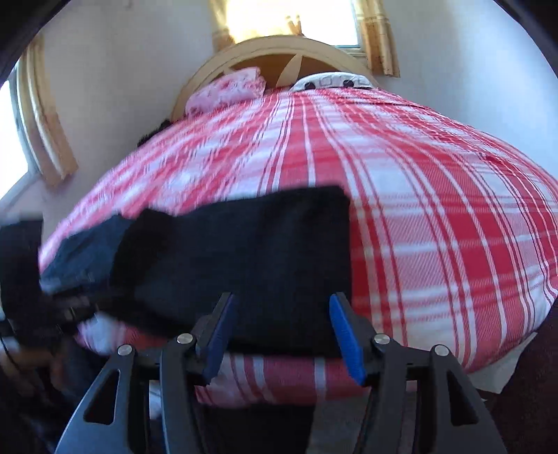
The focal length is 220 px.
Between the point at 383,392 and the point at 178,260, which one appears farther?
the point at 178,260

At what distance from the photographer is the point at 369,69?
4.202 ft

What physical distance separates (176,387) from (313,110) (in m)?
0.78

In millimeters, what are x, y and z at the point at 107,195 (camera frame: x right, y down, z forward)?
(-502, -129, 465)

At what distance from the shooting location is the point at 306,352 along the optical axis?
129 millimetres

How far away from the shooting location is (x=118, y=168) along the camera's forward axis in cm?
69.2

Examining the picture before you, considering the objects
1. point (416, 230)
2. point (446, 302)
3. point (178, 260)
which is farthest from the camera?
point (178, 260)

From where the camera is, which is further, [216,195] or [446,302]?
[216,195]

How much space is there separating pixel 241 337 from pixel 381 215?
15.3cm

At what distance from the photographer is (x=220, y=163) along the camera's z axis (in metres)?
0.40

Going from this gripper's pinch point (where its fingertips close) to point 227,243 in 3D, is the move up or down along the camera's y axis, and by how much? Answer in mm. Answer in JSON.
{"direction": "up", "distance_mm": 34}

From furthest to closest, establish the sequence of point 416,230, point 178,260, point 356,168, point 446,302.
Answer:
point 356,168 → point 178,260 → point 416,230 → point 446,302

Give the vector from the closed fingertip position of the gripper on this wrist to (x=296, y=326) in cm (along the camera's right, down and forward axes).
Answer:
(0.9, 2.0, 0.6)

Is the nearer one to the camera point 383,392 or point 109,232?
point 383,392

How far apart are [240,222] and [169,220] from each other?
9.1 centimetres

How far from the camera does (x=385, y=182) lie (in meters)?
0.20

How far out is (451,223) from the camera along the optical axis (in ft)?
0.51

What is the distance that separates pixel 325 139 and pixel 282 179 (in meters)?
0.18

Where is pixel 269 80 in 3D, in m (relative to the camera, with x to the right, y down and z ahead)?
(-0.099, -1.343, 1.439)

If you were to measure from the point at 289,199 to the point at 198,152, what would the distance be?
0.41 meters

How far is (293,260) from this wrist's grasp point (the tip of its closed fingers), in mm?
38

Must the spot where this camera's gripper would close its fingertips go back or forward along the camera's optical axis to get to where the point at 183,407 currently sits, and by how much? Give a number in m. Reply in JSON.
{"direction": "back", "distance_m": 0.088}

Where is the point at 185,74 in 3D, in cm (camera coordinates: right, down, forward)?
(-87.3, -150.5, 137.9)

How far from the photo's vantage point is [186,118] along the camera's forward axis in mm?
1275

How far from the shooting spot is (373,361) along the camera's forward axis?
6.3cm

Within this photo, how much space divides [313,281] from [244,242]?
69 mm

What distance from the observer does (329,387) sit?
0.12 m
